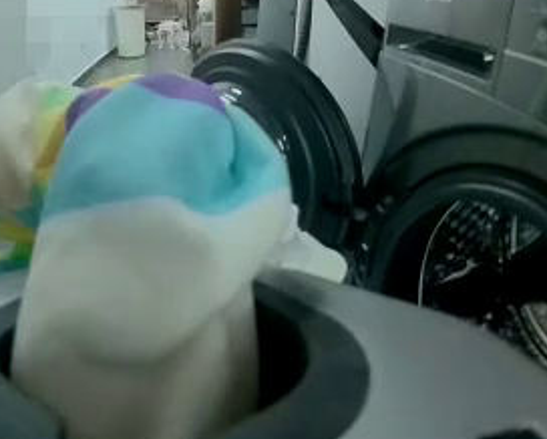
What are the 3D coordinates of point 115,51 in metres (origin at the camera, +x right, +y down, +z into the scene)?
(-2.146, -2.305, 3.393)

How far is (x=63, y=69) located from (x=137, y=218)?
2602 millimetres

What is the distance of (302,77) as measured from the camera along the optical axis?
426 millimetres

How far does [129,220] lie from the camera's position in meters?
0.062

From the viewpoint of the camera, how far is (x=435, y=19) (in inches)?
11.42

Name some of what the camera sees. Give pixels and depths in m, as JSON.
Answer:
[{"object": "cloth", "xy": [131, 204], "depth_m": 0.062}]

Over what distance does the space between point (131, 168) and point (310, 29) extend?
31.51 inches

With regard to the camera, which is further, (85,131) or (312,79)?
(312,79)

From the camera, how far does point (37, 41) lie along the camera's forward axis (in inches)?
50.85

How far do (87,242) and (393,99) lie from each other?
42.3 cm

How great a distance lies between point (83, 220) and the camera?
0.060 meters

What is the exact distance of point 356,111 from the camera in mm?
679

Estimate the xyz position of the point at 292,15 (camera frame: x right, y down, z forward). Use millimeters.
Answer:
(87, -541, 729)

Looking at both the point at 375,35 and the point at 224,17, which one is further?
the point at 224,17

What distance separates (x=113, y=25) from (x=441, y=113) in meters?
4.362

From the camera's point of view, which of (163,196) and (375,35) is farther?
(375,35)

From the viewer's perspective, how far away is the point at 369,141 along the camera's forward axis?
1.535ft

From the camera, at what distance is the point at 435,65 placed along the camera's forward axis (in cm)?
31.1
